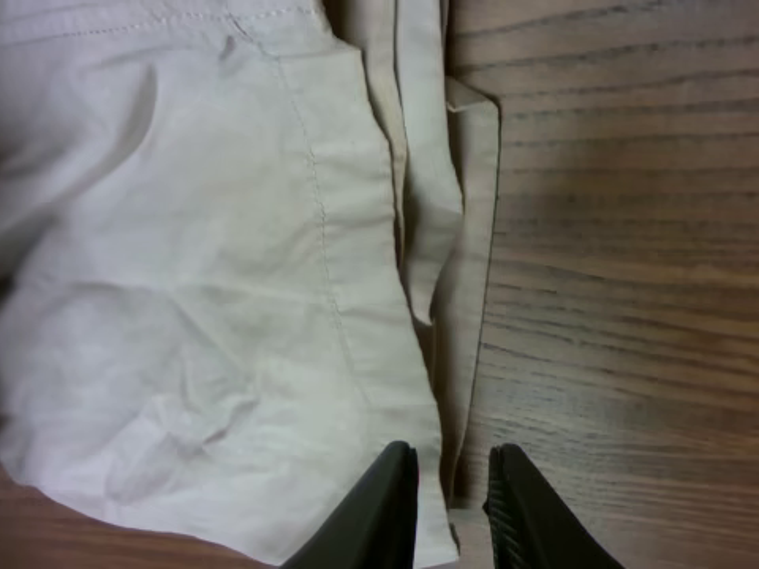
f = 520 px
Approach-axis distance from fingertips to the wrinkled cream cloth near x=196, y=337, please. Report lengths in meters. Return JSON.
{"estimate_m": 0.130}
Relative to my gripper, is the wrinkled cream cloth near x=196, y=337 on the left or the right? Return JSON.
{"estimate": "left"}
